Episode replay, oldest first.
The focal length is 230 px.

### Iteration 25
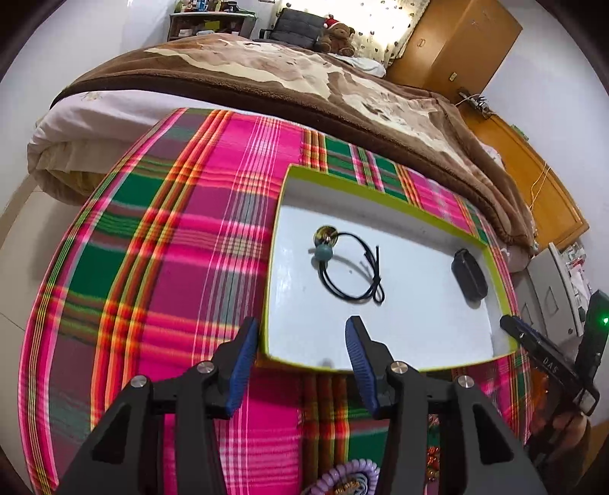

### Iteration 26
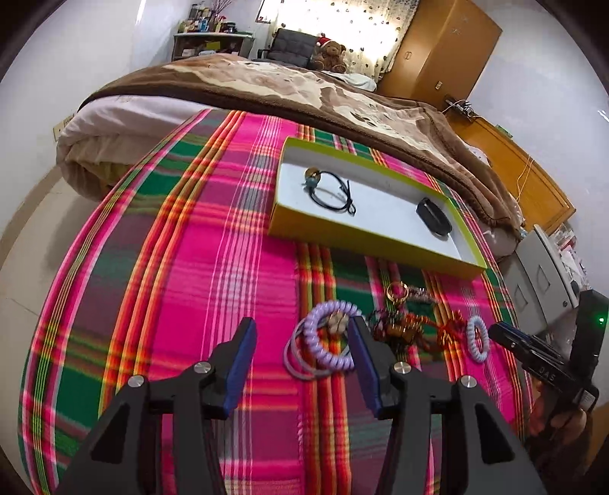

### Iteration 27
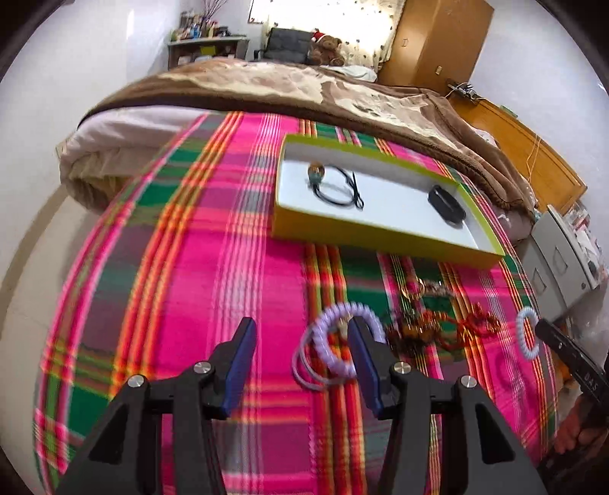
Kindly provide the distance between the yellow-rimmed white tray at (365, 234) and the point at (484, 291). 17.3 cm.
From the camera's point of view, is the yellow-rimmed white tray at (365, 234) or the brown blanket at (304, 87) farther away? The brown blanket.
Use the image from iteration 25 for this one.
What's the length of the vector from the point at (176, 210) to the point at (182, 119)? 15.6 cm.
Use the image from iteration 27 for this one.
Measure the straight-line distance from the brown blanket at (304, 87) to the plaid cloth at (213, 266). 97.5 cm.
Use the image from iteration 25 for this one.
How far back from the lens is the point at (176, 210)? 15.8 cm.
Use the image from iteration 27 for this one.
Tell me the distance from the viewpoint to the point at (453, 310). 18.3 cm.
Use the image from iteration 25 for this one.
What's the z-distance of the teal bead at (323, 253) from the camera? 16.7 cm.
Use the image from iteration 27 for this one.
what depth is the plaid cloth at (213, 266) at 16.2 cm.
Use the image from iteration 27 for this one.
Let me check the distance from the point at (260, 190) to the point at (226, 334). 14.6 cm.
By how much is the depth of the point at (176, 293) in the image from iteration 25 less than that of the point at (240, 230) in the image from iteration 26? 6.4 cm.
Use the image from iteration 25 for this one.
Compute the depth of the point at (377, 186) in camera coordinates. 26.2 cm.
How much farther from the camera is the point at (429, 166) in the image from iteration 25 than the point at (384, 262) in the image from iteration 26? 20.9 cm.
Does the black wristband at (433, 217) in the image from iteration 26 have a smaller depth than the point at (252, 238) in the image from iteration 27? No.
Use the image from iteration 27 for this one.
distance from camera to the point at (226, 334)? 13.6 cm.
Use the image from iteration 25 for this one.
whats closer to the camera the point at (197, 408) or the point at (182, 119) The point at (197, 408).
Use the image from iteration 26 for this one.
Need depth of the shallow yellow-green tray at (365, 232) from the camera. 19.0 cm.
